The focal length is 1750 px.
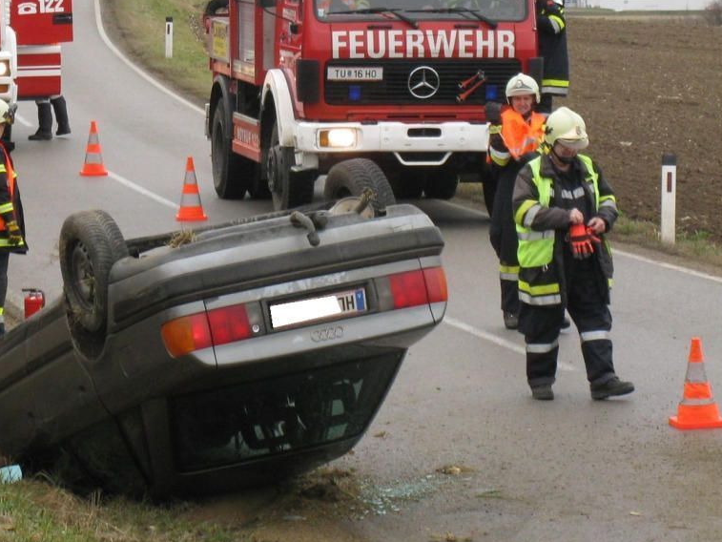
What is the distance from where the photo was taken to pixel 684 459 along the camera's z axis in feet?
29.6

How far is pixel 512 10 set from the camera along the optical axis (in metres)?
16.5

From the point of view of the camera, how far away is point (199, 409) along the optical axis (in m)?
7.54

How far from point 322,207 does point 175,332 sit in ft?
4.02

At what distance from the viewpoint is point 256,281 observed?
7074 millimetres

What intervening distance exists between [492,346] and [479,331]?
0.53 meters

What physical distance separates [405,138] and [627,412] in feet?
21.9

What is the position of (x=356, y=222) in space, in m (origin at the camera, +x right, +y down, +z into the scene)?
(-0.02, -0.20, 7.41)

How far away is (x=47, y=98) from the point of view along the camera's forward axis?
83.2ft

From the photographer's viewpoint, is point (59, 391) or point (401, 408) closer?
point (59, 391)

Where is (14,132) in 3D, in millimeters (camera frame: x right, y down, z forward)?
(-5360, -2144, 26825)

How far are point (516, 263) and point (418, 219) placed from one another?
4.67 m

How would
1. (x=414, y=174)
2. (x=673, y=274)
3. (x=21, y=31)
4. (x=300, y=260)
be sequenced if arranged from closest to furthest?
(x=300, y=260) < (x=673, y=274) < (x=414, y=174) < (x=21, y=31)

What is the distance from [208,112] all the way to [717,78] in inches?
982

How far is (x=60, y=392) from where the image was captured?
787cm

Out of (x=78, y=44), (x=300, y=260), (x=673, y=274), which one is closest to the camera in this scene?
(x=300, y=260)

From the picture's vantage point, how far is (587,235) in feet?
33.3

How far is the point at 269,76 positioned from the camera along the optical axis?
1696 cm

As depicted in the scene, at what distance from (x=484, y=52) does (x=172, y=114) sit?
45.3 feet

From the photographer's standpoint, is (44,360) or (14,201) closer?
(44,360)

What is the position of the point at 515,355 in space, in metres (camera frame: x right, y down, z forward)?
(1.01, 0.55, 11.65)

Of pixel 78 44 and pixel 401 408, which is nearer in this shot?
pixel 401 408

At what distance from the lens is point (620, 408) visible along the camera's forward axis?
10.2 meters
